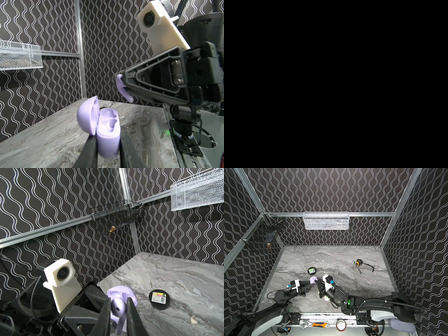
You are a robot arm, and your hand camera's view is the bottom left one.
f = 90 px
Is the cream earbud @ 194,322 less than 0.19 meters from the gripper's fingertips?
no
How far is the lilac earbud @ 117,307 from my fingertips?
From the fingertips, the distance to the lilac earbud @ 117,307 comes to 1.0 centimeters.
